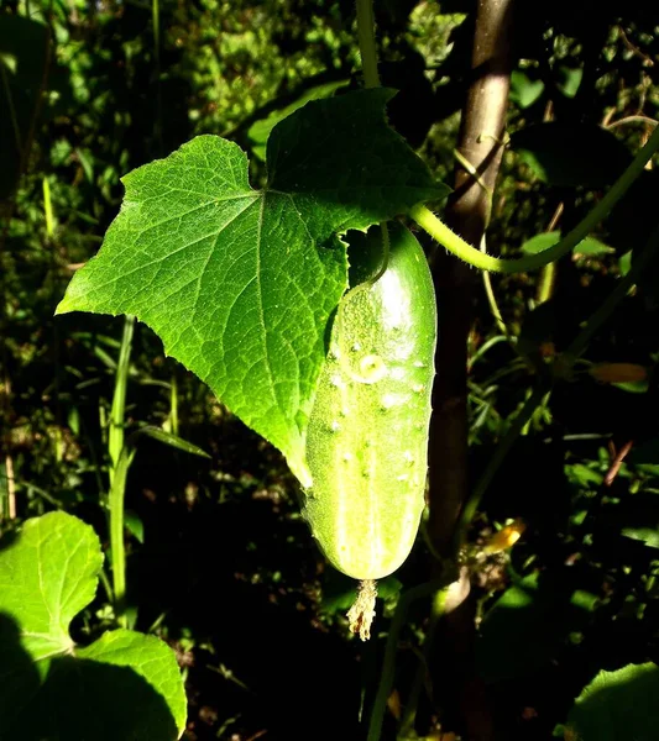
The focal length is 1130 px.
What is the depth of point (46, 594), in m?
0.592
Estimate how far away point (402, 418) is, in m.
0.411
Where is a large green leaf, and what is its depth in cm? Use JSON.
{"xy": [255, 253], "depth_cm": 34.0}
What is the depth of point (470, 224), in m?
0.489
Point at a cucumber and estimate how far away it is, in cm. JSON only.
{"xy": [374, 413], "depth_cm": 40.7}
